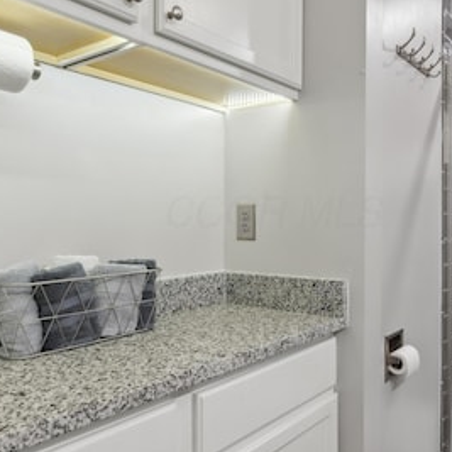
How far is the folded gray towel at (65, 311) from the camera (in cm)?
99.6
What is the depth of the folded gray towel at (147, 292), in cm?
117.0
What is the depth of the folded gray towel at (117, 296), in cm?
109.7
